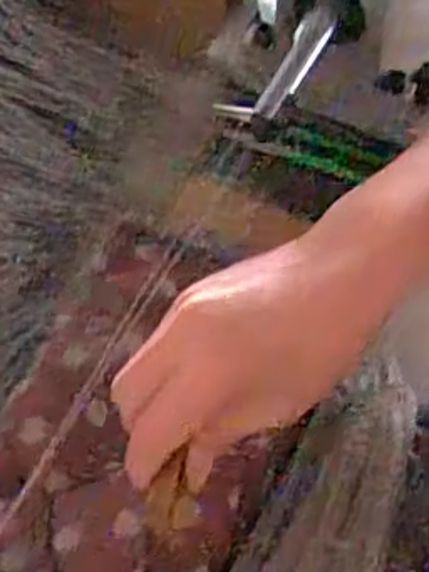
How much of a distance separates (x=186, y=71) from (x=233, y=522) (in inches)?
11.07

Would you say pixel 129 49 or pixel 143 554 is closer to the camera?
pixel 143 554

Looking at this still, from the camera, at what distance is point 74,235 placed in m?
0.574

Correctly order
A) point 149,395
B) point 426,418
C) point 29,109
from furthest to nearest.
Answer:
1. point 29,109
2. point 426,418
3. point 149,395

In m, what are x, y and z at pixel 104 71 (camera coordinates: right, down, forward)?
(-0.070, -0.136, 0.612)

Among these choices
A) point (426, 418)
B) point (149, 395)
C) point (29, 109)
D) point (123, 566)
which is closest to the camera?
point (149, 395)

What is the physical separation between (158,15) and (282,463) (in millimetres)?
286

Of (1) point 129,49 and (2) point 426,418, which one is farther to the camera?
(1) point 129,49

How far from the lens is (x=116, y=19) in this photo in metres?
0.603

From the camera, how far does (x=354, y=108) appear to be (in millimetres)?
548

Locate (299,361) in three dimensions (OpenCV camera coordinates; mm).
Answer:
(35, 31, 404)

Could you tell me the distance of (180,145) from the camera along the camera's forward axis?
2.003 feet

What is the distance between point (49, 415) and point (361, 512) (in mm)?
162

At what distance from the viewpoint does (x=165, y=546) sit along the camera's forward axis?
0.460 meters

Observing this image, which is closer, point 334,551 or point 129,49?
point 334,551

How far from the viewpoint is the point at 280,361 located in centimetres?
40.2

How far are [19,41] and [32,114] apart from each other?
4.8cm

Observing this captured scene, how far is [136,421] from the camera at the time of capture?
15.89 inches

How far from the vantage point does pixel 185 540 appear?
1.526ft

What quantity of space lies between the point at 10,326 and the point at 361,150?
0.222m

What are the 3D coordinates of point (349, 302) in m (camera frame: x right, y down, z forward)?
(0.056, 0.007, 0.407)

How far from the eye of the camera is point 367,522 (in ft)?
1.613

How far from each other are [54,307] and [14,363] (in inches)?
1.68
